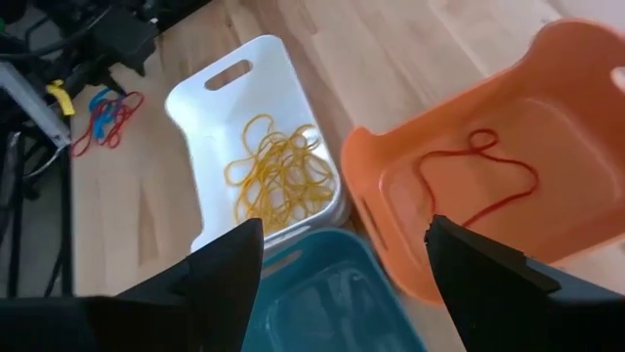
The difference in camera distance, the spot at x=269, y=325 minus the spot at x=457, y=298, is 21.1 centimetres.
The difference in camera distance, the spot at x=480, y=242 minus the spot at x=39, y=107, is -39.3 centimetres.
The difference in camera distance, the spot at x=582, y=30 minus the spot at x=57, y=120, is -27.1 centimetres.
